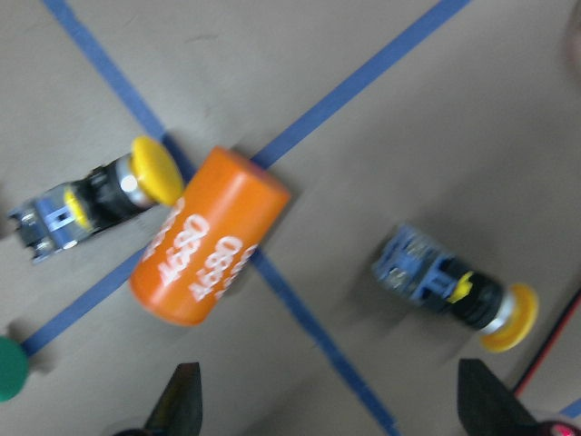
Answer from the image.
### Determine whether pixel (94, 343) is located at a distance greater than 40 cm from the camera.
No

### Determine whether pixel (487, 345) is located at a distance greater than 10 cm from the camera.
Yes

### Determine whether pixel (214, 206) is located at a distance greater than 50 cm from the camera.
No

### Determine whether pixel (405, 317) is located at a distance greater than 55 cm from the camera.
No

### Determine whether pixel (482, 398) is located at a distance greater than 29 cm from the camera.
No

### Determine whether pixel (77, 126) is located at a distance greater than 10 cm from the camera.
Yes

